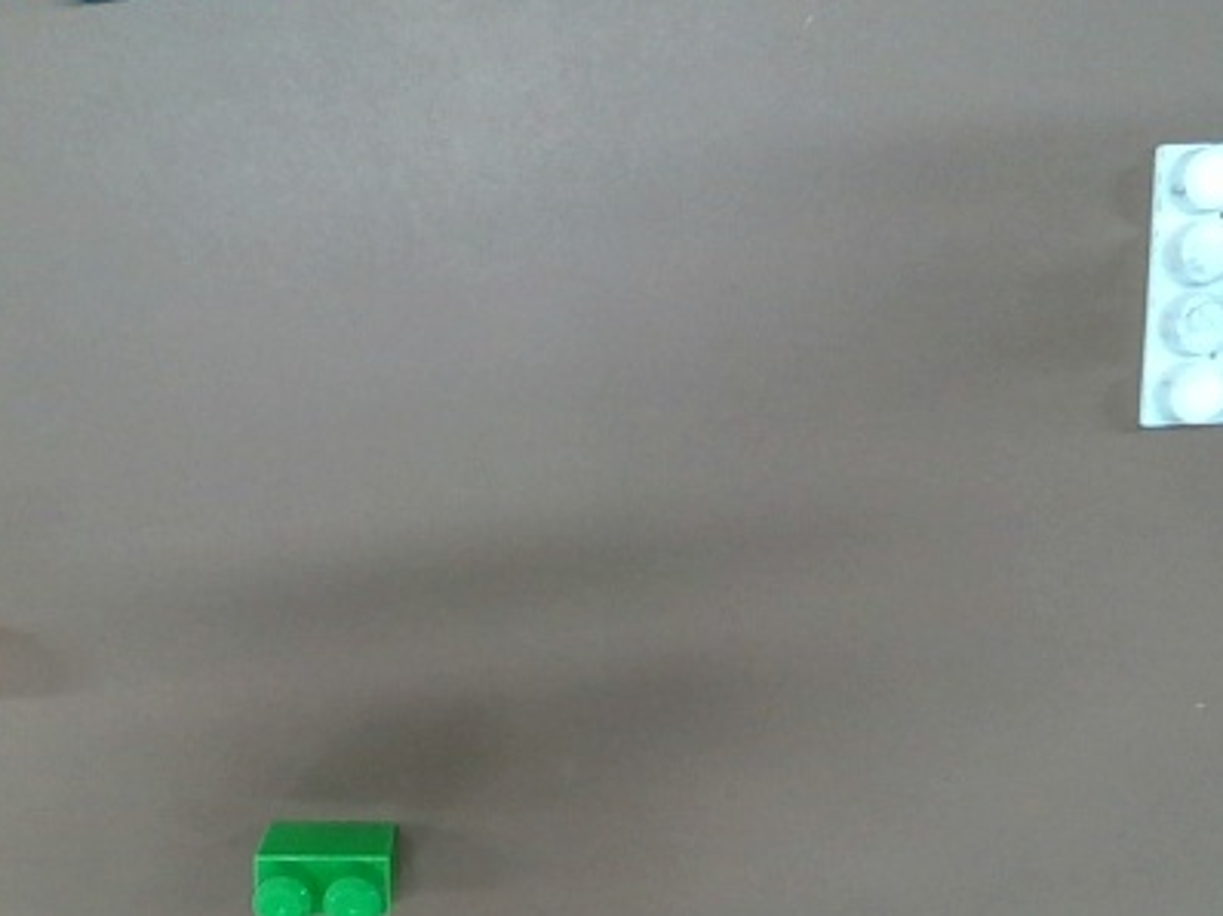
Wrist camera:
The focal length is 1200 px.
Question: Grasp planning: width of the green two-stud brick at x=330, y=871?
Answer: 4.4 cm.

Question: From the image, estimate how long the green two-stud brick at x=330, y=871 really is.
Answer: 6.3 cm.

